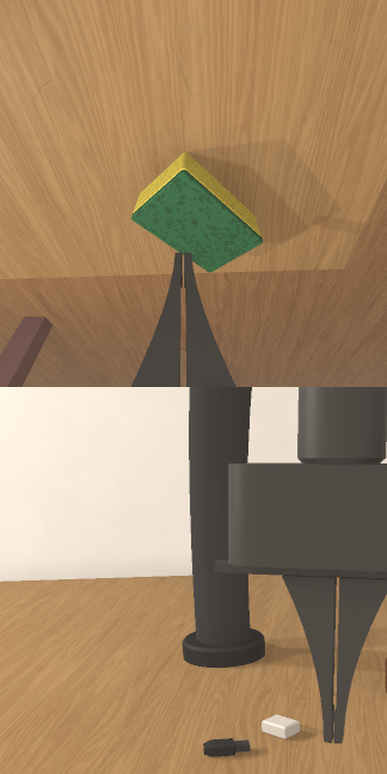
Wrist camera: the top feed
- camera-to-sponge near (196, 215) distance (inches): 7.2
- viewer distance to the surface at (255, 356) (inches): 92.8
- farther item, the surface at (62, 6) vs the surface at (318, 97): surface at (318, 97)
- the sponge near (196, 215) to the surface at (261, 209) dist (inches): 3.1
